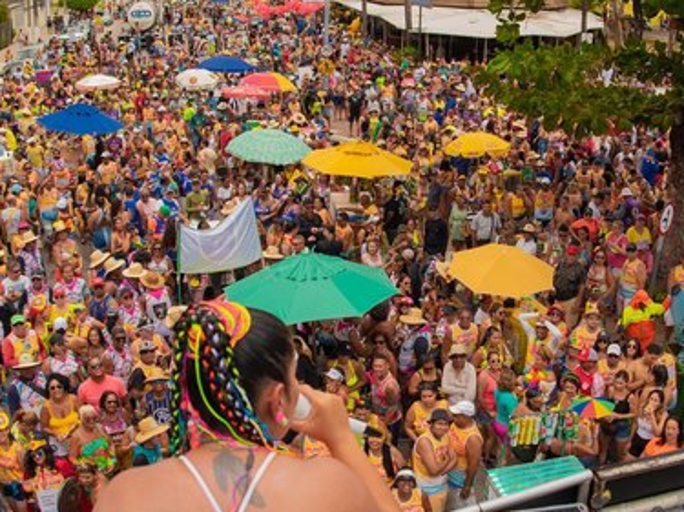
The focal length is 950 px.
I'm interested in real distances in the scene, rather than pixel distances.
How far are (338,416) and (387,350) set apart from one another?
26.2 ft

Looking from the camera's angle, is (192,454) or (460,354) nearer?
(192,454)

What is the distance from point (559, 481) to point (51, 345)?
322 inches

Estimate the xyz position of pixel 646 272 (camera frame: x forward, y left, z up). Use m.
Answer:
(12.45, -4.13, -0.22)

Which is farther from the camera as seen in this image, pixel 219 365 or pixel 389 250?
pixel 389 250

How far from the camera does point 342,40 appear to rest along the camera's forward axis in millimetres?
39981

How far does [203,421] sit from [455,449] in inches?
228

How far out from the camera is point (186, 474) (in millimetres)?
1886

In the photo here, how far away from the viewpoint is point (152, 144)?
2029 centimetres

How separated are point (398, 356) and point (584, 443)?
8.33 ft

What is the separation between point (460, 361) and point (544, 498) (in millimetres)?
6363

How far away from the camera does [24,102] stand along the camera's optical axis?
986 inches

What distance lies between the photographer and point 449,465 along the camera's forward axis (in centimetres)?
746

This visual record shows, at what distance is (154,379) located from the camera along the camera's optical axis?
356 inches

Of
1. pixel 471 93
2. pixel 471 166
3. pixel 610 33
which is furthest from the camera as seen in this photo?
pixel 610 33

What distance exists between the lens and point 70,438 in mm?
8120

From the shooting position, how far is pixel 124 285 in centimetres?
1185

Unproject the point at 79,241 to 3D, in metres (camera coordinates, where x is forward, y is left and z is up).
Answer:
(16.16, 4.20, 0.29)

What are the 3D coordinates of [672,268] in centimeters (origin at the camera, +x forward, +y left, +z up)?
(1221, -440, -17)

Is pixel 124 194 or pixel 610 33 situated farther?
pixel 610 33

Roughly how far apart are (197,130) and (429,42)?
21331 millimetres

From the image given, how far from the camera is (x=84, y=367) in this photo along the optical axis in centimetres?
960

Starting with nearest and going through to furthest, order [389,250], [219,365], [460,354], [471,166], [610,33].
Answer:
1. [219,365]
2. [460,354]
3. [389,250]
4. [471,166]
5. [610,33]
